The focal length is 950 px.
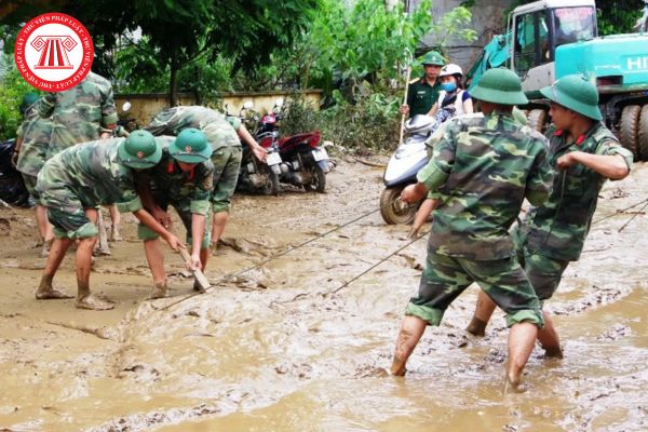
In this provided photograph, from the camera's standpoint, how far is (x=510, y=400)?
474 centimetres

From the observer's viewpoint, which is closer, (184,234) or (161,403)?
(161,403)

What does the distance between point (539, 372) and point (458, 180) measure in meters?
1.30

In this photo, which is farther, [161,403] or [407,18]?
[407,18]

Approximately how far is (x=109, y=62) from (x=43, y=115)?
352cm

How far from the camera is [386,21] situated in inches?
617

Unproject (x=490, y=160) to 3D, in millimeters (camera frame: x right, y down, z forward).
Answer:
(796, -265, 4547)

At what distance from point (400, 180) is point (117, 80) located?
5418 mm

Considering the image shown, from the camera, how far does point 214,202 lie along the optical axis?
7699 mm

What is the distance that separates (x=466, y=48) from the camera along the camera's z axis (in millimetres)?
23297

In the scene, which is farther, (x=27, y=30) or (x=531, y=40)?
(x=531, y=40)

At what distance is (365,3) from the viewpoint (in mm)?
15945

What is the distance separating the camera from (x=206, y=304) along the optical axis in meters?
6.03

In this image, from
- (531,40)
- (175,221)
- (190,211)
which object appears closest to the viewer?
(190,211)

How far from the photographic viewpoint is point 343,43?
619 inches

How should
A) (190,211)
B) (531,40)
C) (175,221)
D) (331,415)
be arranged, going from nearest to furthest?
(331,415) < (190,211) < (175,221) < (531,40)

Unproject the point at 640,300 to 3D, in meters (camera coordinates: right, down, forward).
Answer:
(2.27, 0.61, 6.84)

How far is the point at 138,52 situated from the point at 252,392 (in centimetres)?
794

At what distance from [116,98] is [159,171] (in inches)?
260

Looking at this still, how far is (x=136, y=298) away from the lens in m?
6.66

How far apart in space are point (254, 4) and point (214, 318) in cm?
531

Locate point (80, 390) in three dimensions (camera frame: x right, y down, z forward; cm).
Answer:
(-122, 88, 479)

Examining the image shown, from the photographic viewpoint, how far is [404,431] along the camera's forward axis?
4.42 meters
